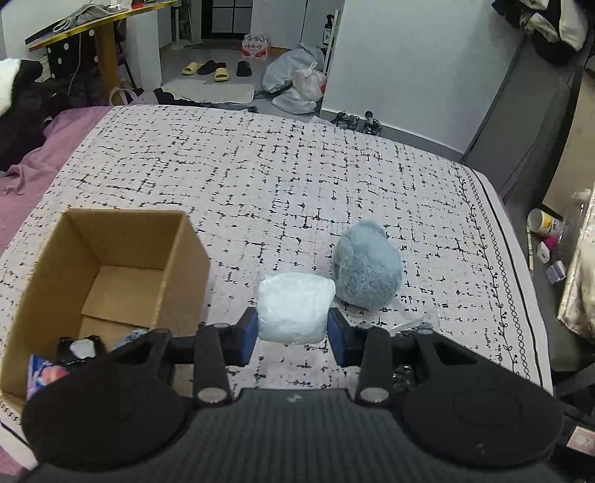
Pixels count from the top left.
The distance separating the fluffy blue-grey plush @ [366, 262] and the point at [407, 220] is roughly 18.0 cm.
Of the fluffy blue-grey plush @ [366, 262] and the point at [166, 74], the lower depth value goes to the fluffy blue-grey plush @ [366, 262].
The vector from the point at [216, 22] to the open cardboard box @ [93, 293] has a length of 328.1 cm.
The direct distance between the point at [359, 77] and the bed cover @ [260, 178] works out to 115.3 cm.
